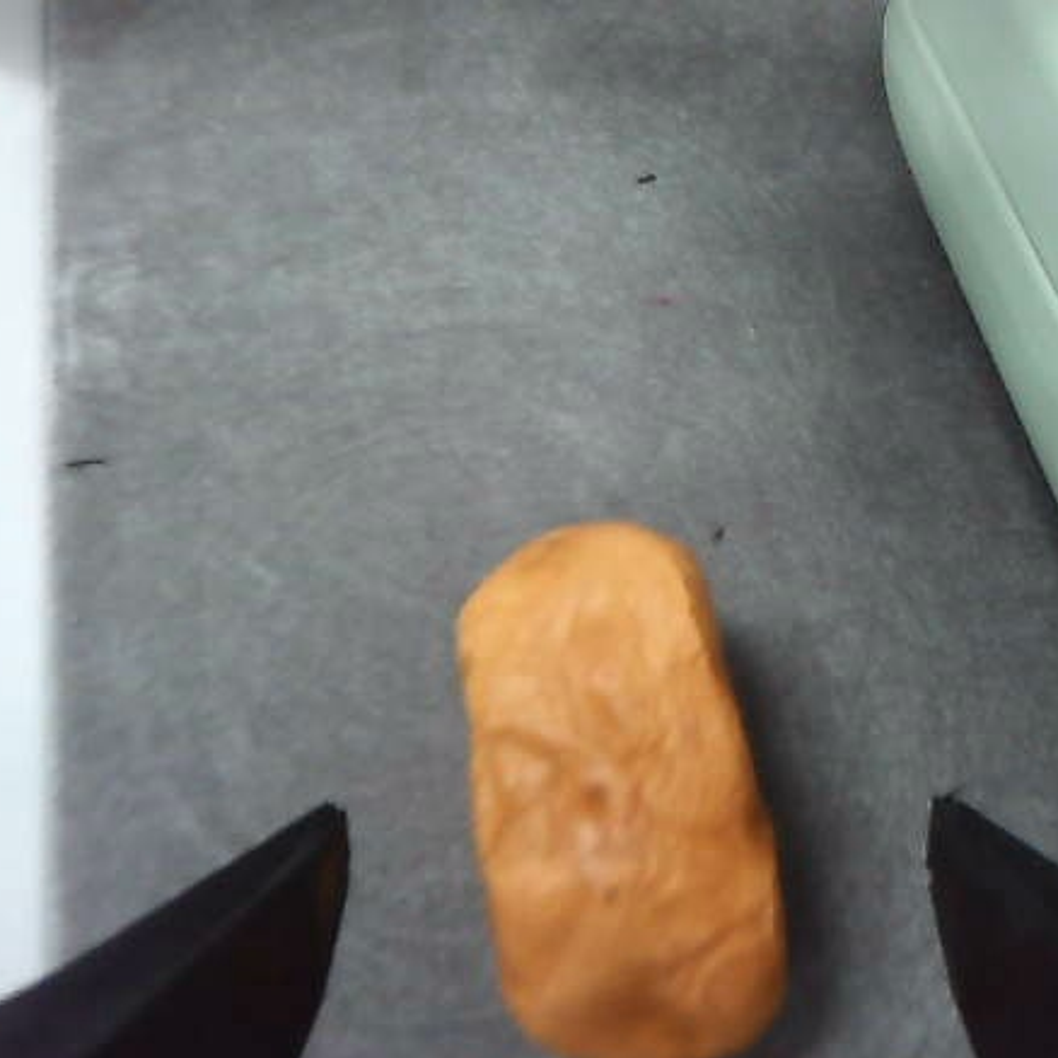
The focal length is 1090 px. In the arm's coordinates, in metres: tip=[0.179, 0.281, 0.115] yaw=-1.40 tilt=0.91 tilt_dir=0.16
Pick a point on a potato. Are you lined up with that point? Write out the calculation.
Potato: at (621, 822)
Going straight down, the gripper lands at: (634, 937)
Gap right in the image ≈ -0.002 m
Gap up in the image ≈ 0.017 m
Image right, in the arm's axes = (cos(yaw), sin(yaw)) = (cos(-1.40), sin(-1.40)) = (0.170, -0.985)
Image up, in the arm's axes = (-sin(yaw), cos(yaw)) = (0.985, 0.170)
Move = gap right × image right + gap up × image up = -0.002 × (0.170, -0.985) + 0.017 × (0.985, 0.170) = (0.016, 0.005) m
Target = tip + move = (0.179, 0.281) + (0.016, 0.005) = (0.195, 0.286) m
Length of the move = √(0.016² + 0.005²) = 0.017 m
Lined up (within 0.02 m)? 0.017 < 0.02, so yes
